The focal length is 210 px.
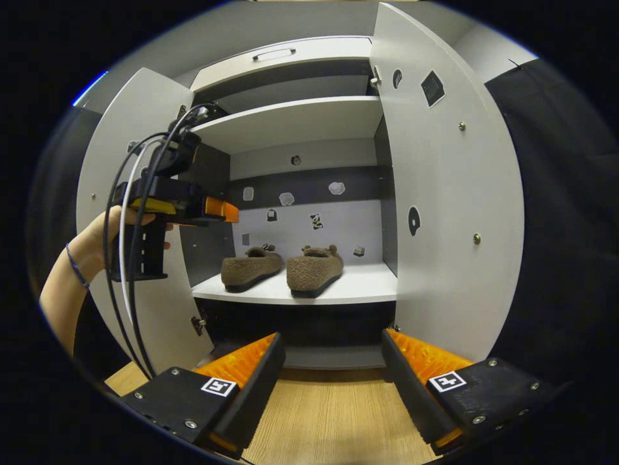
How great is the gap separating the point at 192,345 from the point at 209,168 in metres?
0.594

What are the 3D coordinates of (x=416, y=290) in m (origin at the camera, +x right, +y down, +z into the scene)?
(0.158, 0.098, 0.266)

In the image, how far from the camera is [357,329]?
0.563m

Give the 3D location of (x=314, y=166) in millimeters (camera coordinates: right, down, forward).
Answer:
(15, -246, 653)

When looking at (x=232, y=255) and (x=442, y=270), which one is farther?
(x=232, y=255)

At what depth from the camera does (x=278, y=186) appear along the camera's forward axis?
680mm

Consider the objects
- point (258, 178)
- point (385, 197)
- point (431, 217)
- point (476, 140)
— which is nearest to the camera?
point (476, 140)

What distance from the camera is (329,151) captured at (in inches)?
25.16

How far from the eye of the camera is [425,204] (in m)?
0.227

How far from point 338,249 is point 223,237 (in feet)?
1.298

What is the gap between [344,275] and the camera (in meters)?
0.540

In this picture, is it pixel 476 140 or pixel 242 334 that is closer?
pixel 476 140

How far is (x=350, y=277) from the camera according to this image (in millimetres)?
518

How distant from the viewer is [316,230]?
677 mm

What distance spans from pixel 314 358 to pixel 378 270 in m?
0.328

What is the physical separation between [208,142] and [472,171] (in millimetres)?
679

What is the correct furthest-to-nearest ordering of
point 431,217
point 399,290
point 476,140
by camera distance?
point 399,290, point 431,217, point 476,140

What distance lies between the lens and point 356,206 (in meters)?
0.645

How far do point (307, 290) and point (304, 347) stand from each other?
0.780ft

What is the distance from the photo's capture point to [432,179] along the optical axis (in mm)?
196

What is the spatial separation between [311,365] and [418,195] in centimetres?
49.5

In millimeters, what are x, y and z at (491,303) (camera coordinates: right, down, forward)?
(131, 59, 96)

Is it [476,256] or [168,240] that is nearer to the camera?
[476,256]
